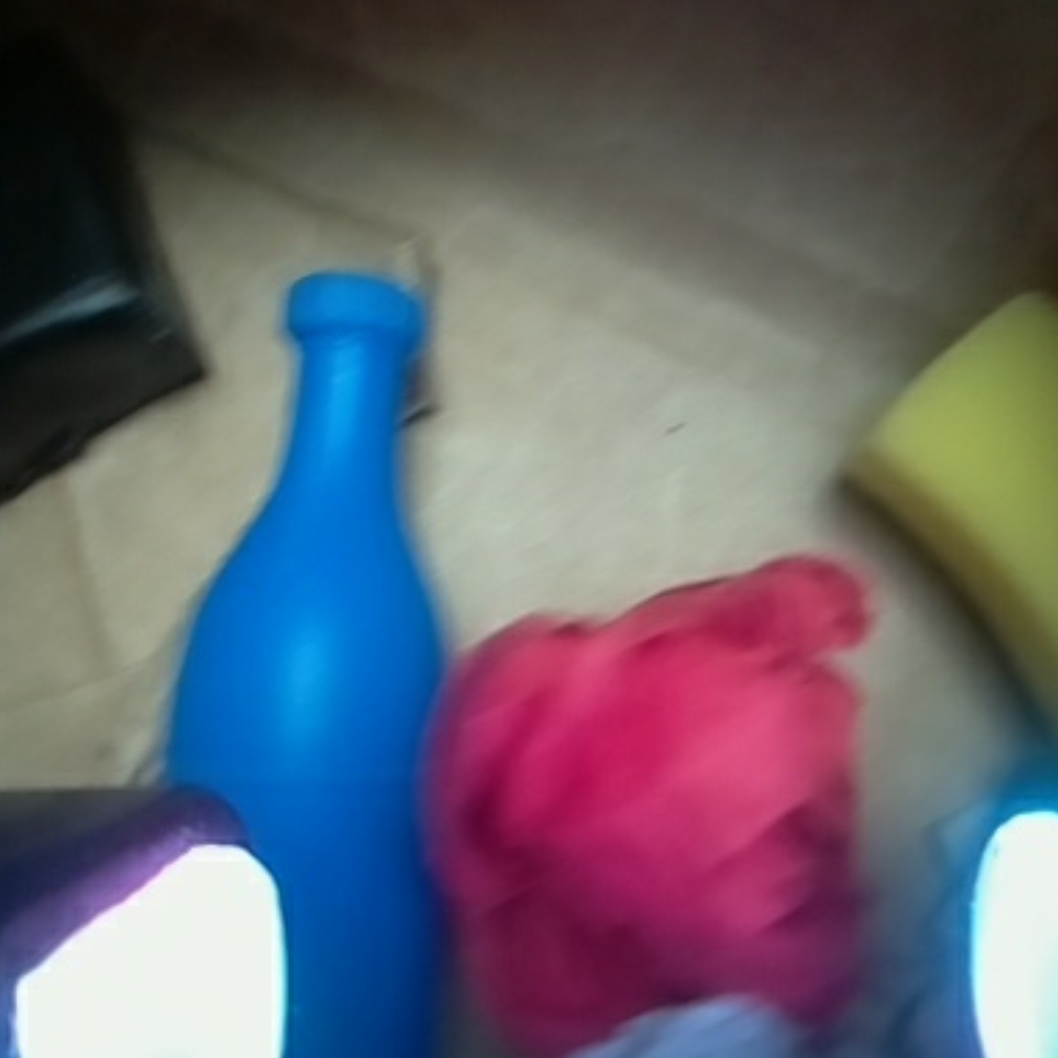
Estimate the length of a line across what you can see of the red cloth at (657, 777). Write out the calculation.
Actual size ≈ 3.5 cm
Endpoints: (631, 614), (693, 997)
Size in the image = √((693 − 631)² + (997 − 614)²) = 388 px
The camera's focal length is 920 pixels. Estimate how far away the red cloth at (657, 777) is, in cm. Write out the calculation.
Distance from the camera = focal length × actual size ÷ size in the image = 920 × 3.5 ÷ 388 = 8.3 cm
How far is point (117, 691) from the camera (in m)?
0.121
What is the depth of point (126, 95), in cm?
13.3
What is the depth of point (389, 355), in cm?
11.1
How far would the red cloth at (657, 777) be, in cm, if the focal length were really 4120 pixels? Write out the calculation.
Distance from the camera = focal length × actual size ÷ size in the image = 4120 × 3.5 ÷ 388 = 37.2 cm
